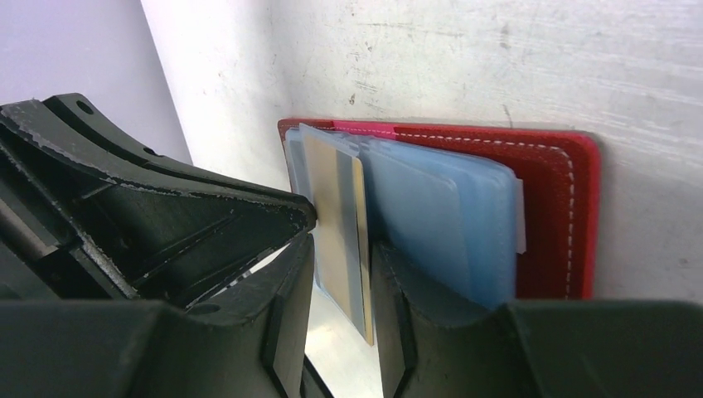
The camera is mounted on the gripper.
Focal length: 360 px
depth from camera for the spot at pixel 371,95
Depth: 12.5 cm.

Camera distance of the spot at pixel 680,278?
6.6 cm or so.

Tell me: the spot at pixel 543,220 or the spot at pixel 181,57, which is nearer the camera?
The spot at pixel 543,220, it seems.

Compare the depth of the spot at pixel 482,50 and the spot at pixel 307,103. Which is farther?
I think the spot at pixel 307,103.

